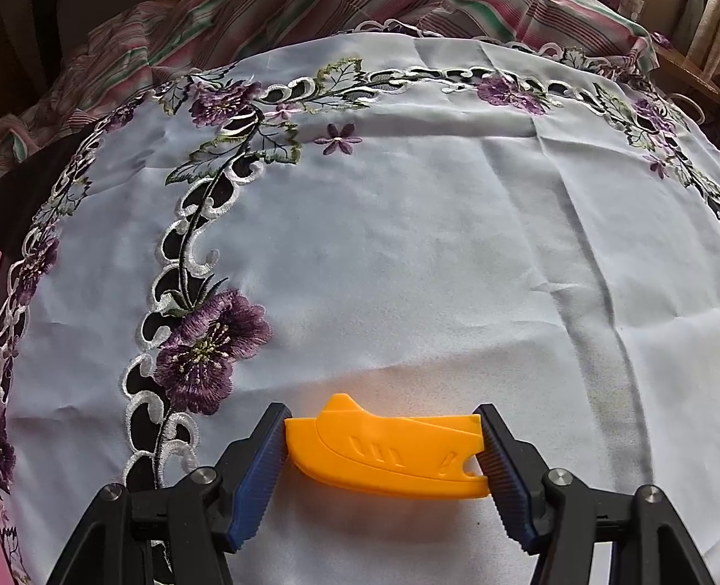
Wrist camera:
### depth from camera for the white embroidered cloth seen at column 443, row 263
16 cm.

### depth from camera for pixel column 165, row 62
39 cm.

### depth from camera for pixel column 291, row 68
25 cm.

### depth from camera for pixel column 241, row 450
9 cm.

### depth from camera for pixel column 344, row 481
9 cm.

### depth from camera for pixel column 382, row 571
10 cm.

